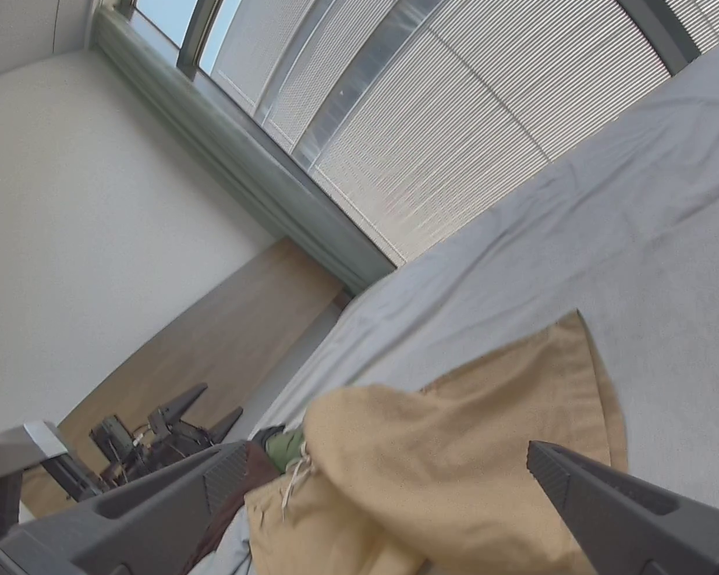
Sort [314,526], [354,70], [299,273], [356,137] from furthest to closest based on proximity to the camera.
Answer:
[299,273] → [356,137] → [354,70] → [314,526]

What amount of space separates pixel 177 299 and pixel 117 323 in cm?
24.8

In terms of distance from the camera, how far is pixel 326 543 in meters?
0.275

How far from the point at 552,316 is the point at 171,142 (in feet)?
6.148

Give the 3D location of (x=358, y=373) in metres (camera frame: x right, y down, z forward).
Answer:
(-0.003, 0.183, 0.626)

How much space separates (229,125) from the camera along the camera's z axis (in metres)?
1.253

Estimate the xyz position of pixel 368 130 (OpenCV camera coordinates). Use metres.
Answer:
(0.028, -0.651, 1.167)

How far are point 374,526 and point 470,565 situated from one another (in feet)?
0.387

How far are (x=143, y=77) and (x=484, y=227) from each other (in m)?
1.881

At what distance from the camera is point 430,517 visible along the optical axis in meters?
0.167

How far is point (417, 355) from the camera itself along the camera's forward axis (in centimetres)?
49.5

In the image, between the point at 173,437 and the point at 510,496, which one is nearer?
the point at 510,496

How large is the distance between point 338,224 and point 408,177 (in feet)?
1.216

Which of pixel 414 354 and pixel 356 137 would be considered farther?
pixel 356 137

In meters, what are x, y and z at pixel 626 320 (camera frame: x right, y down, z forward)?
(0.231, 0.028, 0.203)

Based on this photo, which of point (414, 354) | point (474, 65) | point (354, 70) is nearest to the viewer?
point (414, 354)

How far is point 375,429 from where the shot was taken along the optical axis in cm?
29.4

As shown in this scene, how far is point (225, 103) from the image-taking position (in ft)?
4.476

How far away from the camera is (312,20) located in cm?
99.5

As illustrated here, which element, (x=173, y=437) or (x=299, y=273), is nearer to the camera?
(x=173, y=437)

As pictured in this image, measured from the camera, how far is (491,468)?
18.0 cm

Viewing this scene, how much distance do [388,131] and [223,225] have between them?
88.0 centimetres

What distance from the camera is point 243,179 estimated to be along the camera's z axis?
1358 mm
